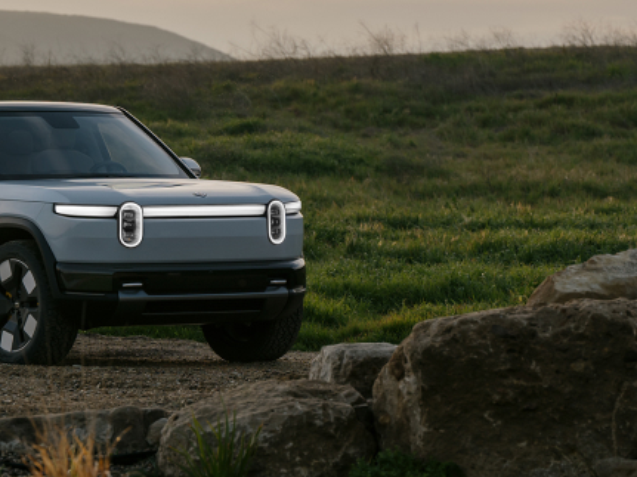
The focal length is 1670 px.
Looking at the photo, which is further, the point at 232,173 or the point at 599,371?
the point at 232,173

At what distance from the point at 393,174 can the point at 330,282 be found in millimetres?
16528

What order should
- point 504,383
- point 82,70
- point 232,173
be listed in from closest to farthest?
point 504,383, point 232,173, point 82,70

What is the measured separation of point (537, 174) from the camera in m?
31.3

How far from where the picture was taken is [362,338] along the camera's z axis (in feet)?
44.8

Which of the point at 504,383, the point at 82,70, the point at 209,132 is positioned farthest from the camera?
the point at 82,70

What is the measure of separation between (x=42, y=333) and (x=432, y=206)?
16.2 meters

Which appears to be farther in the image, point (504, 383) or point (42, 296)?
point (42, 296)

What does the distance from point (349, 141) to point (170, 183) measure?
2481 cm

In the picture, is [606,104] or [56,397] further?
[606,104]

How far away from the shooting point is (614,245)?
19658mm

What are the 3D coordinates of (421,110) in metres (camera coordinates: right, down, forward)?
(2.51, -3.17, 42.10)

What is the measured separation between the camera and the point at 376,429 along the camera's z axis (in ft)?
28.1

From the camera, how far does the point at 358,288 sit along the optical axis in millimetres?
15888

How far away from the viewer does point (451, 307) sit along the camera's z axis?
46.1ft

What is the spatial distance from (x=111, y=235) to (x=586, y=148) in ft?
85.7

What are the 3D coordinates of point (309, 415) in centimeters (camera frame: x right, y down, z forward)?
(-4, 88, 831)

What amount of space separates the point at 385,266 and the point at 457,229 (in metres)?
4.47

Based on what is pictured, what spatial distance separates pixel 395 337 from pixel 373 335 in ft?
0.59

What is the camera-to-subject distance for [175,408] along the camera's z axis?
9244mm

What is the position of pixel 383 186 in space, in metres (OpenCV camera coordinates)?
(1.14, -0.92, 30.43)

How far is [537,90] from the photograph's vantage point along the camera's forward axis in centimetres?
4420

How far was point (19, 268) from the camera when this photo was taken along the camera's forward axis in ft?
37.3
